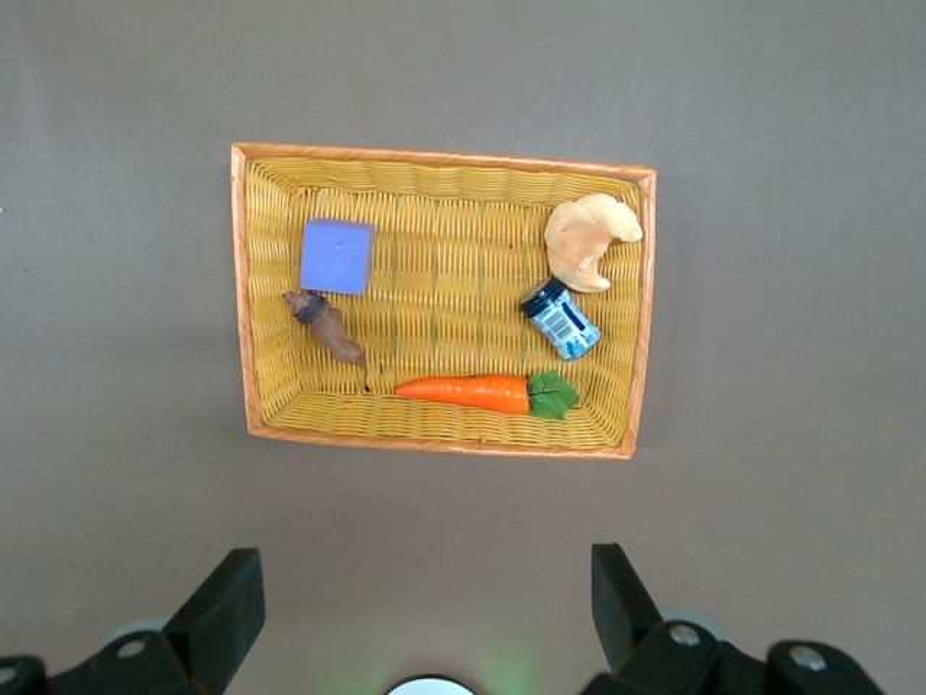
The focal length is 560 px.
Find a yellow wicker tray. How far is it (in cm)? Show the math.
Location: (258, 290)
Endpoints: (237, 291), (649, 313)
Span in the image = √((649 − 237)² + (313 − 291)²) = 413 px
Real span ≈ 39.2 cm
Distance from the camera = focal length × real span ÷ span in the image = 560 × 39.2 ÷ 413 = 53.2 cm
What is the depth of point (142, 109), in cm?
56.1
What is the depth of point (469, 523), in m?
0.638
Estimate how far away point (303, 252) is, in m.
0.529
